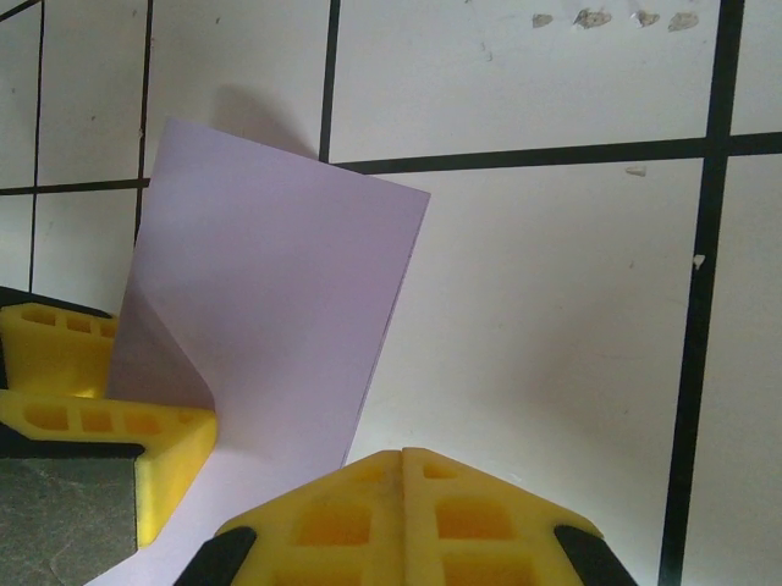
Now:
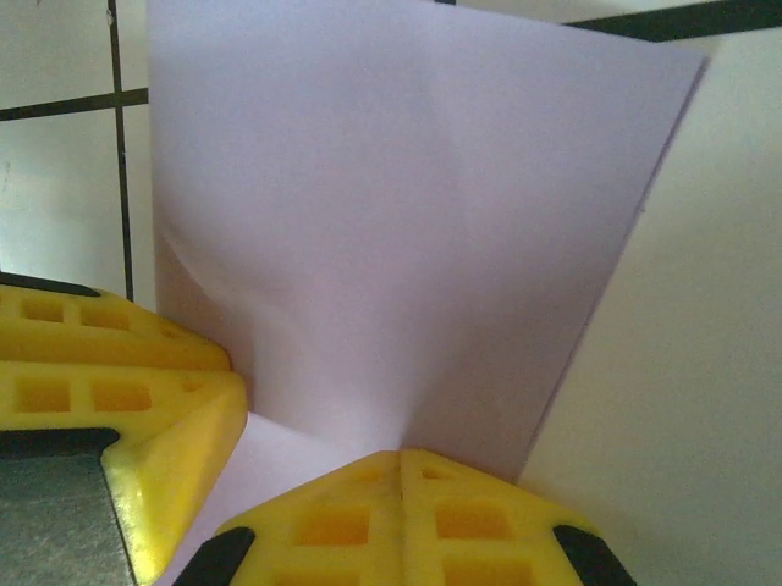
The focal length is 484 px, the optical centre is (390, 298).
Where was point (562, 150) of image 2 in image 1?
[372, 234]
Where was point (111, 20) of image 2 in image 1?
[142, 134]
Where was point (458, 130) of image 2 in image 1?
[327, 220]
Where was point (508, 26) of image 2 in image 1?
[351, 170]
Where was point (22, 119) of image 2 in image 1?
[66, 191]
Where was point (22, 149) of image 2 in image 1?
[62, 211]
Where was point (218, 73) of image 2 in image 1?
[204, 176]
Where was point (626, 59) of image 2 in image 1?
[398, 192]
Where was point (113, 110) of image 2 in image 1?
[133, 191]
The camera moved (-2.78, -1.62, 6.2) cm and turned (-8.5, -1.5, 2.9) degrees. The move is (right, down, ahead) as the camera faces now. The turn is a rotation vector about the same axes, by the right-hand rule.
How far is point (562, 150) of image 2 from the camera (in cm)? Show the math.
Same point in image 1: (372, 234)
Lens distortion: small
Corrected for the turn = (372, 234) rotated by (8.5, 1.5, -2.9) degrees = (379, 160)
Parallax in x = 379 - 562 = -183 px
Pixels from centre = 379 - 390 = -11 px
Depth = (focal length * move right - pixels from centre * move ahead) / parallax = (484 * (-2.78) - (-11) * 6.2) / (-183) = (-1345.52 - (-68.2)) / (-183) = -1277.32 / (-183) = 7.0 cm
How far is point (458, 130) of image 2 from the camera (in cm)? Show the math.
Same point in image 1: (327, 220)
Lens distortion: small
Corrected for the turn = (327, 220) rotated by (8.5, 1.5, -2.9) degrees = (332, 148)
Parallax in x = 332 - 458 = -126 px
Pixels from centre = 332 - 390 = -58 px
Depth = (focal length * move right - pixels from centre * move ahead) / parallax = (484 * (-2.78) - (-58) * 6.2) / (-126) = (-1345.52 - (-359.6)) / (-126) = -985.92 / (-126) = 7.8 cm
